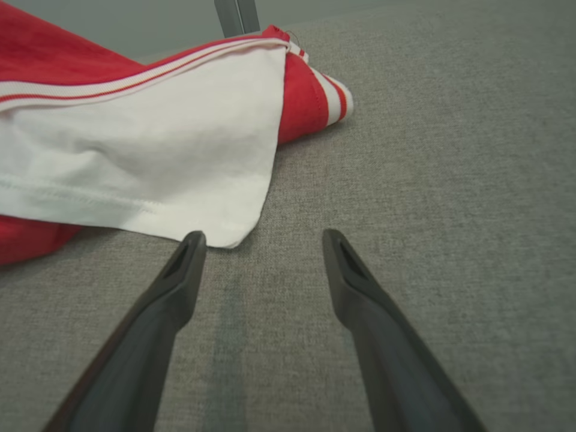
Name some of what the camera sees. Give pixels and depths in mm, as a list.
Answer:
- sleeve (139, 156): 133 mm

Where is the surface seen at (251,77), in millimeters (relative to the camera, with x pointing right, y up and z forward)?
(-18, 70, 147)

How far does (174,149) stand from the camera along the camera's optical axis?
0.445ft

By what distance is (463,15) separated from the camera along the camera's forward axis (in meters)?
0.235

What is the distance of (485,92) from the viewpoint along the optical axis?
17.5cm

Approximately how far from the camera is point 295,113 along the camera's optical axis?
145mm

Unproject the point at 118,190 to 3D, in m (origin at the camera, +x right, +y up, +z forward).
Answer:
(-0.083, 0.013, 0.136)

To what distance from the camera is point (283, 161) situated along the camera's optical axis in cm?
15.7

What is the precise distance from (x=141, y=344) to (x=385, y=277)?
8.8 cm

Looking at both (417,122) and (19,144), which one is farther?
(417,122)

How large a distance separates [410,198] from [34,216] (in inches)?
6.61

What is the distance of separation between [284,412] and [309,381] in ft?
0.041

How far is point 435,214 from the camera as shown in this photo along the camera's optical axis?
0.431 feet

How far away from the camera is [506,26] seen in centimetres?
21.9

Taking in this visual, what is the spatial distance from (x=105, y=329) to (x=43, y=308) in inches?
1.44

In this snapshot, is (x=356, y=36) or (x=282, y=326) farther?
(x=356, y=36)

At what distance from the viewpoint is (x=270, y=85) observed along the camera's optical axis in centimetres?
14.3

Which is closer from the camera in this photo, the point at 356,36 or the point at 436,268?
the point at 436,268
